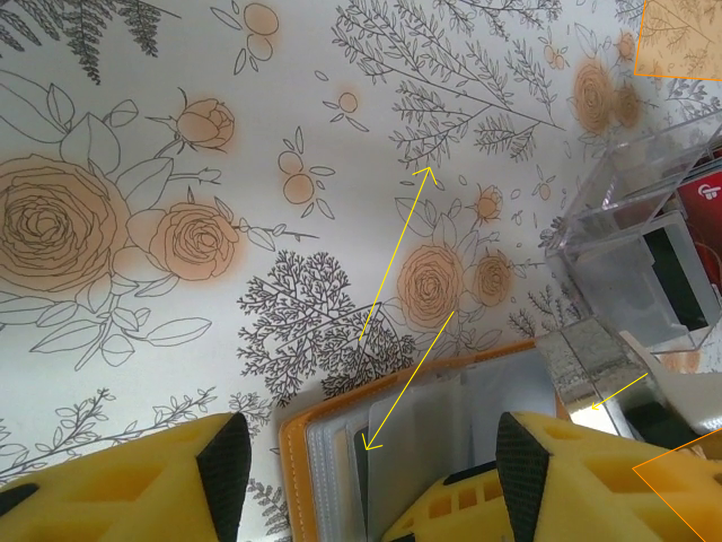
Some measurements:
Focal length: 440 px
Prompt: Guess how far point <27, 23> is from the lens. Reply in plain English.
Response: Point <27, 23> has a depth from the camera of 121 mm.

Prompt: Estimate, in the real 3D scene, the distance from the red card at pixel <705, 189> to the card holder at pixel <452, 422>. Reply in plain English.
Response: distance from the red card at pixel <705, 189> to the card holder at pixel <452, 422> is roughly 181 mm

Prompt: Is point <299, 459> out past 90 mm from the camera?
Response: Yes.

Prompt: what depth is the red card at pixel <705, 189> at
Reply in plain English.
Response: The camera sees the red card at pixel <705, 189> at a depth of 228 mm.

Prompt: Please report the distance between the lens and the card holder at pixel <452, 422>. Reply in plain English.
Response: From where the picture was taken, the card holder at pixel <452, 422> is about 194 mm away.

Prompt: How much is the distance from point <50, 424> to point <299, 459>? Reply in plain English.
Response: The distance of point <50, 424> from point <299, 459> is about 80 mm.

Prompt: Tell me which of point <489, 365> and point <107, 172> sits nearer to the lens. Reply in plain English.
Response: Between point <489, 365> and point <107, 172>, the one that comes first in depth is point <107, 172>.

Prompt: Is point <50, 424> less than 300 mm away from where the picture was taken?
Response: Yes.

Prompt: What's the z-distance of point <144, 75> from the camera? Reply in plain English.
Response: The camera sees point <144, 75> at a depth of 138 mm.

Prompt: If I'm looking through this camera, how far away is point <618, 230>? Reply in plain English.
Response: The depth of point <618, 230> is 238 mm.

